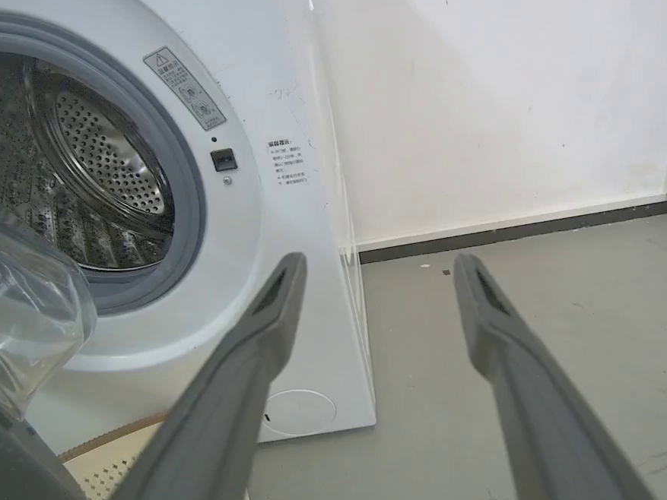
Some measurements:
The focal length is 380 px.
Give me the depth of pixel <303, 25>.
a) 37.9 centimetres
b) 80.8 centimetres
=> a
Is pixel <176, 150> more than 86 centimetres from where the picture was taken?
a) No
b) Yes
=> a
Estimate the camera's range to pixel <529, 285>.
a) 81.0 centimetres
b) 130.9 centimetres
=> a
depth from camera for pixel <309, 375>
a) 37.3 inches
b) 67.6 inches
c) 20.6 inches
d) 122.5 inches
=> c
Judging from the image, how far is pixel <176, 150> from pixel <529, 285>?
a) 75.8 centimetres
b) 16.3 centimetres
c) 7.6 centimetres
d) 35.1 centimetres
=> a
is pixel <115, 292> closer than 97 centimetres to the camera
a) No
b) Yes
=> b
